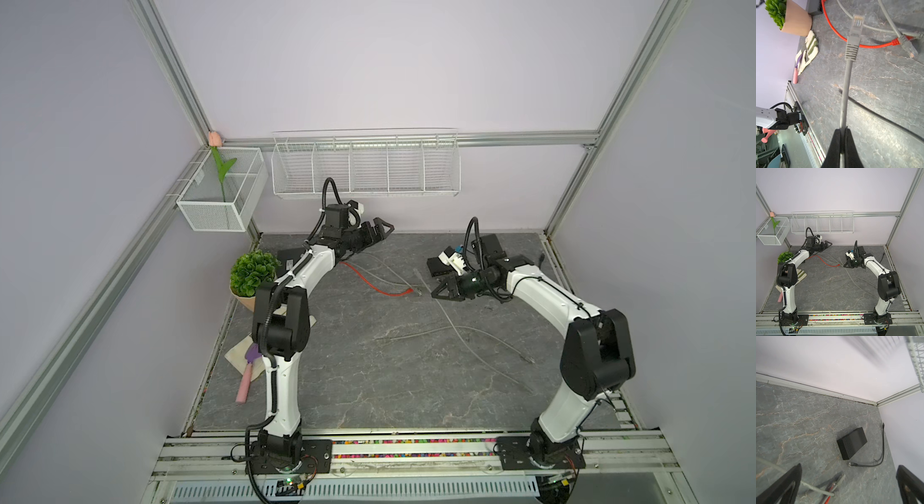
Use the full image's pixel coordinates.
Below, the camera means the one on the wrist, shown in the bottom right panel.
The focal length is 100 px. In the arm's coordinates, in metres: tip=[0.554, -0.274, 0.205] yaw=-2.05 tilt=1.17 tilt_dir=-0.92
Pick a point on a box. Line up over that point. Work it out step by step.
Box: at (851, 443)
Where the gripper would land: (783, 474)
Offset right in the picture: about 0.186 m
Offset up in the picture: about 0.090 m
Picture right, in the arm's axes = (cos(yaw), sin(yaw)) = (cos(-2.05), sin(-2.05)) = (-0.461, -0.887)
Picture up, in the arm's axes = (-sin(yaw), cos(yaw)) = (0.887, -0.461)
Move = offset right * picture right + offset up * picture up = 0.186 * (-0.461, -0.887) + 0.090 * (0.887, -0.461) = (-0.006, -0.206) m
New position = tip + move = (0.554, -0.274) + (-0.006, -0.206) = (0.548, -0.480) m
Distance to move = sqrt((-0.006)^2 + (-0.206)^2) = 0.206 m
Lined up before the move (within 0.02 m)? 0.206 >= 0.02, so no
